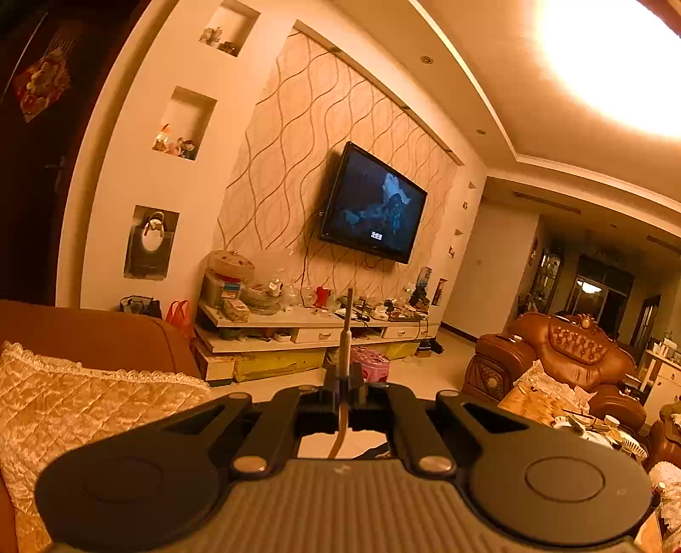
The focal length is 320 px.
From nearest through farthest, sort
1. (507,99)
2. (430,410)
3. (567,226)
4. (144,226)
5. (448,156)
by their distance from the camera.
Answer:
(430,410)
(144,226)
(507,99)
(448,156)
(567,226)

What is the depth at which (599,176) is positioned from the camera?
228.5 cm

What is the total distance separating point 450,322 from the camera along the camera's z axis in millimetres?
4148

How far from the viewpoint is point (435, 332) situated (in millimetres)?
3298

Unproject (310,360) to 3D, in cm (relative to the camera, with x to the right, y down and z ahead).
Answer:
(-21.9, 42.7, 203.5)

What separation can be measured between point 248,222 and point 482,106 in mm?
2213

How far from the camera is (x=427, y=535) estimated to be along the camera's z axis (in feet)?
0.13

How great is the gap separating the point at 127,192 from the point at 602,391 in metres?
3.42

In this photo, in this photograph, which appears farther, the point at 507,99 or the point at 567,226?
the point at 567,226

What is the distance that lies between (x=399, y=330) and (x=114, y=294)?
7.050ft

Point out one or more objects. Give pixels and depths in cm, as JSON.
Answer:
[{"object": "black flat television", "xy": [372, 204], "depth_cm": 221.3}, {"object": "long white TV cabinet", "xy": [307, 327], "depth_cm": 190.8}, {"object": "brown carved leather armchair", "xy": [570, 353], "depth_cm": 224.3}]

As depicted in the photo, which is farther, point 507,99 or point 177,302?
point 507,99

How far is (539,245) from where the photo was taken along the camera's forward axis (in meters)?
3.98

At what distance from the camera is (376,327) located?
8.231ft

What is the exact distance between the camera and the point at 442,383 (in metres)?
2.52

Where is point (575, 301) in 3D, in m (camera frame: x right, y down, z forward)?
(3.706, 0.101, 4.053)

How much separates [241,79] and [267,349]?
4.989 ft

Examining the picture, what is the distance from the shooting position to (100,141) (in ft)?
3.37
